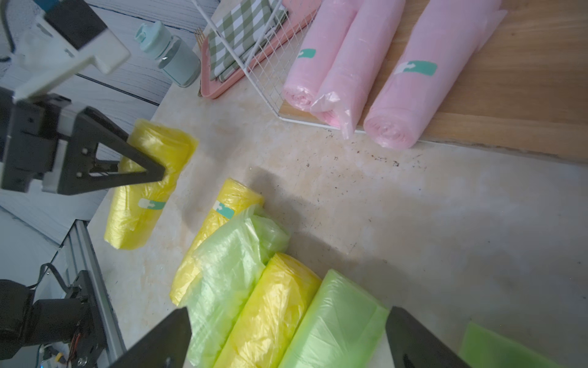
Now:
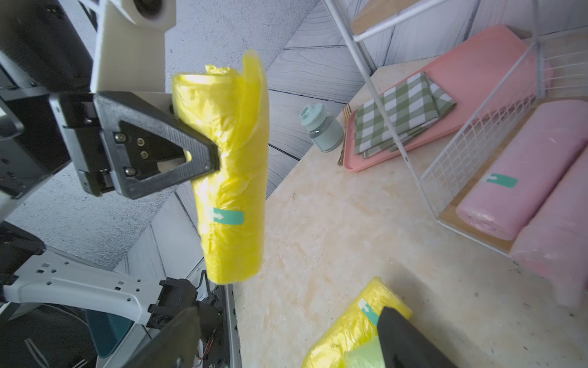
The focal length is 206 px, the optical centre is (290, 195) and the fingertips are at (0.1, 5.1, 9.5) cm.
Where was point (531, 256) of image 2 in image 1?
[323, 105]
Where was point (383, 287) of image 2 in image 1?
[237, 184]
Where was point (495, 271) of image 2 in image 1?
[318, 142]
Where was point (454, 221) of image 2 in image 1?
[289, 111]
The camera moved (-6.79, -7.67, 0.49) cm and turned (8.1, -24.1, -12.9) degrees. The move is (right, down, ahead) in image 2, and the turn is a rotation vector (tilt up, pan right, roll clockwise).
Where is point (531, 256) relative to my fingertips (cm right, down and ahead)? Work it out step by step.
Same point in image 1: (323, 105)
Lens distortion: small, but non-square pixels can throw off triangulation
Depth ≈ 15.7 cm
Right of the camera ≈ 18.5 cm
Down from the camera ≈ 4.3 cm
Offset = (right, down, depth) - fingertips = (18.5, 4.3, 15.7) - (0.1, 5.1, 9.5) = (18.4, -0.8, 6.2) cm
Between the fingers? no
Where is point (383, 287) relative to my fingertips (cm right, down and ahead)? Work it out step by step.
Same point in image 1: (237, 184)
Lens distortion: small, but non-square pixels can throw off triangulation
Depth ≈ 22.8 cm
Right of the camera ≈ 10.4 cm
Down from the camera ≈ 9.5 cm
Offset = (right, down, depth) - fingertips = (10.4, 9.5, 22.8) - (0.1, 5.1, 9.5) = (10.3, 4.4, 13.3) cm
Between the fingers? no
